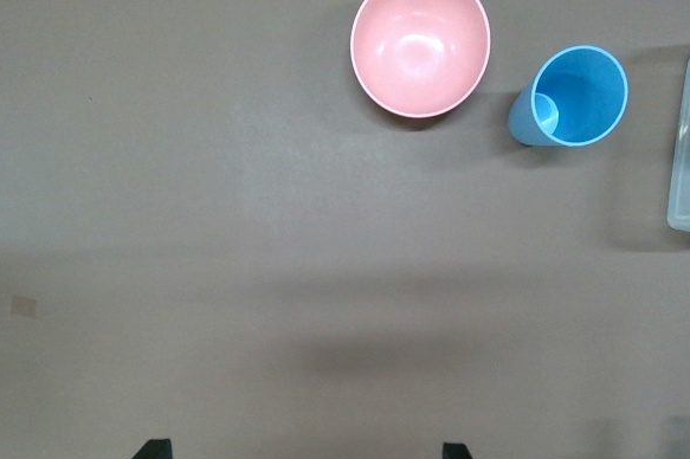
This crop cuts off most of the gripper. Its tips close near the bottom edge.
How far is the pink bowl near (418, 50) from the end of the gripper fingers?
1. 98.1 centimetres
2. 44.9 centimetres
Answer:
2.
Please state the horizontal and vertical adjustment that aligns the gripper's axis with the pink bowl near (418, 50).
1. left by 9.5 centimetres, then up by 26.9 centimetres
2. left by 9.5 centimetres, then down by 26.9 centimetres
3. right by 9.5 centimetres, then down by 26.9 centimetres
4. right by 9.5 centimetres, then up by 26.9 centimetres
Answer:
4.
